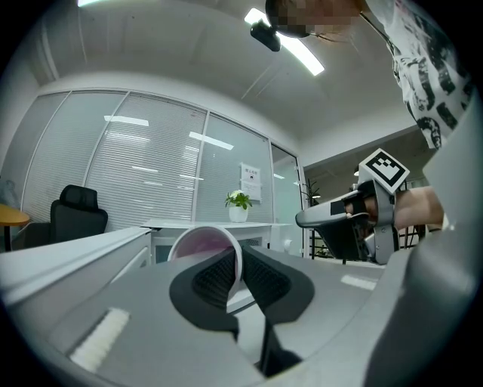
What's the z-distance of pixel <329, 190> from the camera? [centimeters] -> 249 centimeters
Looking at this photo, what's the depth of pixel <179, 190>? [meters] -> 0.99 meters
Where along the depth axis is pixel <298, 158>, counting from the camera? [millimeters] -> 2420 millimeters
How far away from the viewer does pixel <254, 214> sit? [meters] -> 1.42 meters
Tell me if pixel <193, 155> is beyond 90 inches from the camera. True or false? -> False
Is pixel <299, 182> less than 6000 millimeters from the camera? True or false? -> True
